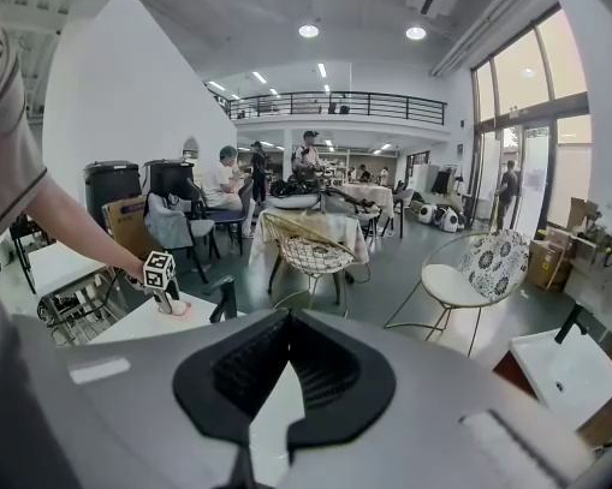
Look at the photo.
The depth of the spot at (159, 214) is 109.3cm.
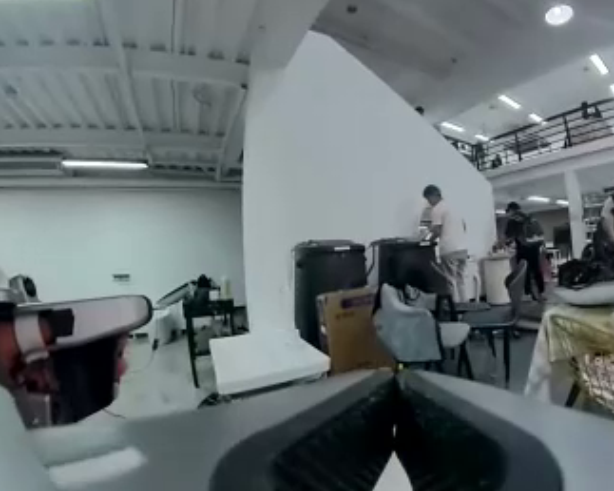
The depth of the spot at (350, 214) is 298.6cm.
